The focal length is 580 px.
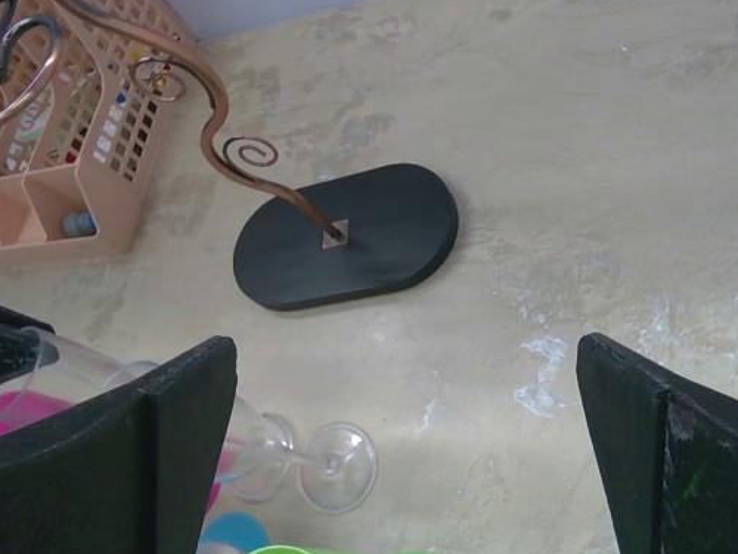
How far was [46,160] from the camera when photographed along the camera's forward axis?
2.228ft

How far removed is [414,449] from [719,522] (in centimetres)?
36.9

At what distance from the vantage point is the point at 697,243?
0.40 metres

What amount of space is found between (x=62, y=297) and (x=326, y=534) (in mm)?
440

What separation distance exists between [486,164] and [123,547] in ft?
1.51

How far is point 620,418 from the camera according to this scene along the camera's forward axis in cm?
11.5

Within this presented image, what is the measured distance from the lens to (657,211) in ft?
1.39

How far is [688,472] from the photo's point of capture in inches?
3.40

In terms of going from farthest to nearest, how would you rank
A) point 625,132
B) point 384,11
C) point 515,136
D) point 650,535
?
point 384,11 > point 515,136 > point 625,132 > point 650,535

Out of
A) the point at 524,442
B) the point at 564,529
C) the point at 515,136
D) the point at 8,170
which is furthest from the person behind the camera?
the point at 8,170

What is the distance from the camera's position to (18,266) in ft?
2.45

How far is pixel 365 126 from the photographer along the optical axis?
591mm

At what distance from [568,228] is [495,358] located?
0.12 m

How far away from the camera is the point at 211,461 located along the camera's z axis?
13.4cm

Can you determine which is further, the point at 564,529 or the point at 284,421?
the point at 284,421

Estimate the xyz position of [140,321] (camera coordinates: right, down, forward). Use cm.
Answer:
(-23.6, 4.6, 61.5)

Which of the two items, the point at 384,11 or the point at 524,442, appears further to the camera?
the point at 384,11

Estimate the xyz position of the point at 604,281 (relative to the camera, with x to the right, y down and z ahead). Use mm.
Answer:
(176, 3, 421)

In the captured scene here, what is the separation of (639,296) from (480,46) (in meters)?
0.30

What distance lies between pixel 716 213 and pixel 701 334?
0.308 feet

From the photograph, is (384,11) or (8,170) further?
(8,170)

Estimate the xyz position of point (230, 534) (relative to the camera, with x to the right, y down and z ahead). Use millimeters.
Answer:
(-111, 207, 470)

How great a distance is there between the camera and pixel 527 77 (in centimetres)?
52.8
